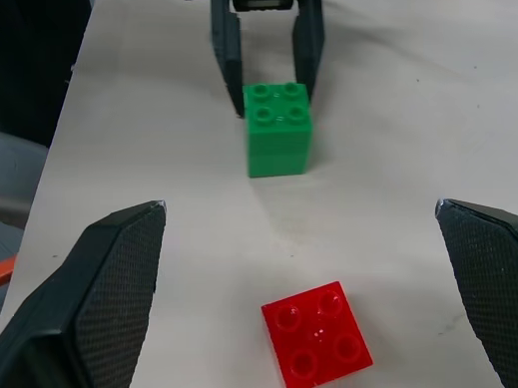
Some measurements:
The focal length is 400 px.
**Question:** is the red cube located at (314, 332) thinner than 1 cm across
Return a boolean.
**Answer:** False

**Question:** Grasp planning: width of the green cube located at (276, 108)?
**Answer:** Approx. 2.9 cm

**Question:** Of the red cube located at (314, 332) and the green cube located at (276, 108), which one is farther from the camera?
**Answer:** The green cube

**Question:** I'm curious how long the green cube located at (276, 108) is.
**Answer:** Approx. 4.4 cm

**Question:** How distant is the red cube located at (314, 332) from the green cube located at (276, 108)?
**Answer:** Approx. 9.8 cm

